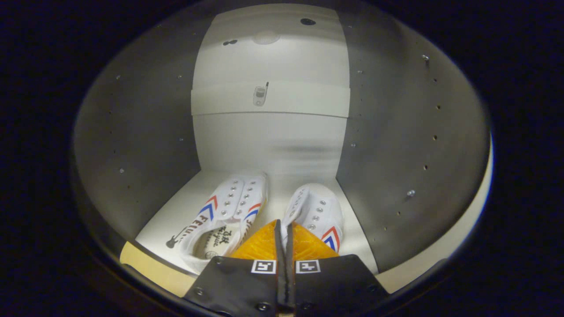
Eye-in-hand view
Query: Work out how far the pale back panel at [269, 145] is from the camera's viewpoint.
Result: It's about 29.7 centimeters away.
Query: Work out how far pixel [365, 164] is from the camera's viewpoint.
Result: It's about 19.6 centimeters away.
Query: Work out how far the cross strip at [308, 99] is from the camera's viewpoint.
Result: It's about 25.1 centimeters away.
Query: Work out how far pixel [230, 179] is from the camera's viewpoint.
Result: It's about 24.9 centimeters away.
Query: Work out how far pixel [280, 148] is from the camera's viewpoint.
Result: It's about 30.0 centimeters away.
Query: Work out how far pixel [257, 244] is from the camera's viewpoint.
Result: It's about 9.6 centimeters away.
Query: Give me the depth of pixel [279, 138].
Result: Its depth is about 29.0 centimeters.
